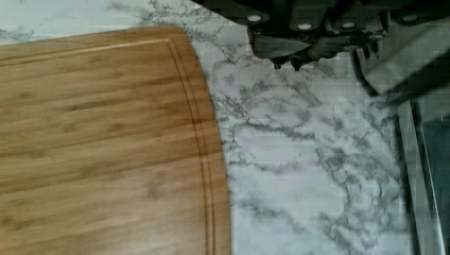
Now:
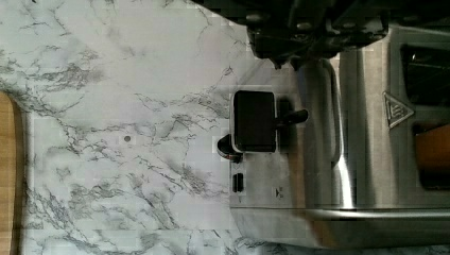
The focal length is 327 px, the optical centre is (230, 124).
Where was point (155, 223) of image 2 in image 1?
[305, 103]
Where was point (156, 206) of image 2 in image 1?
[302, 91]
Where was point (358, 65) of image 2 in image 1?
out of view
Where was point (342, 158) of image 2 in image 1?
out of view
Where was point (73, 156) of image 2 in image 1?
[232, 66]
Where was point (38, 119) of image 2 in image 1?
[199, 45]
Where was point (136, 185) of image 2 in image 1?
[282, 79]
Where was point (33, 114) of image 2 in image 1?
[194, 42]
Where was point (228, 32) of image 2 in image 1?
out of view
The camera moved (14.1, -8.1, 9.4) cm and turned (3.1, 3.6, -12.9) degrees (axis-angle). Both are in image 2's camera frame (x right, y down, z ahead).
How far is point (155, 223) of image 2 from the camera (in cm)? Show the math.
Match in image 1: (305, 103)
Lens distortion: small
Corrected for the turn = (305, 103) rotated by (-3.1, -3.6, 12.9) degrees = (285, 135)
Parallax in x = 285 - 155 = 130 px
Pixels from centre = 285 - 230 = 55 px
Depth = (focal length * move right - pixels from centre * move ahead) / parallax = (327 * 14.1 - 55 * 9.4) / 130 = (4610.7 - 517) / 130 = 4093.7 / 130 = 31.5 cm
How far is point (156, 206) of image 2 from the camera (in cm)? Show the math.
Match in image 1: (302, 91)
Lens distortion: small
Corrected for the turn = (302, 91) rotated by (-3.1, -3.6, 12.9) degrees = (284, 123)
Parallax in x = 284 - 156 = 128 px
Pixels from centre = 284 - 230 = 54 px
Depth = (focal length * move right - pixels from centre * move ahead) / parallax = (327 * 14.1 - 54 * 9.4) / 128 = (4610.7 - 507.6) / 128 = 4103.1 / 128 = 32.1 cm
